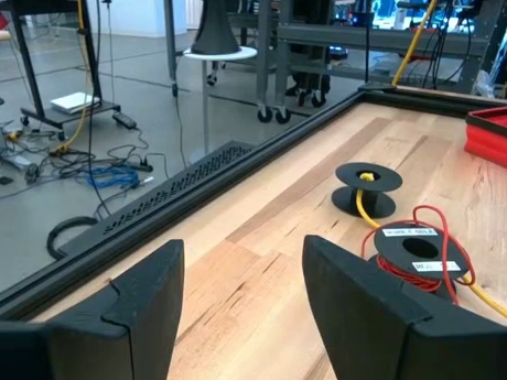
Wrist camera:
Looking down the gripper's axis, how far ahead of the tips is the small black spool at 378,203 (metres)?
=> Around 0.269 metres to go.
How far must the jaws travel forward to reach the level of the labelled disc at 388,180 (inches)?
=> Roughly 10.1 inches ahead of the tips.
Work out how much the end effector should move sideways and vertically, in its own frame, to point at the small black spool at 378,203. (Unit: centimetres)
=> It's 17.3 centimetres to the right and 8.8 centimetres down.
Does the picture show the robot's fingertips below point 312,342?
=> No.
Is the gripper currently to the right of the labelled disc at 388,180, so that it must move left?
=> No
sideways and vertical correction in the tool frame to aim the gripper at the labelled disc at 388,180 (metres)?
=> The alignment correction needed for the labelled disc at 388,180 in the gripper frame is 0.173 metres to the right and 0.057 metres down.
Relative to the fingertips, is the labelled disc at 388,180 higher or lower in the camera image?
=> The labelled disc at 388,180 is higher in the camera image.
